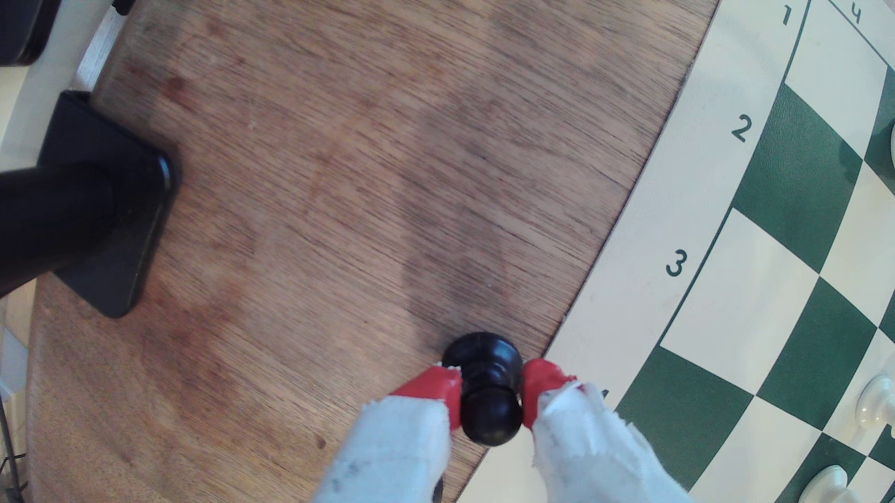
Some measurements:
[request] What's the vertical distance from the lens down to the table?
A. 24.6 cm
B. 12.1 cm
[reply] B.
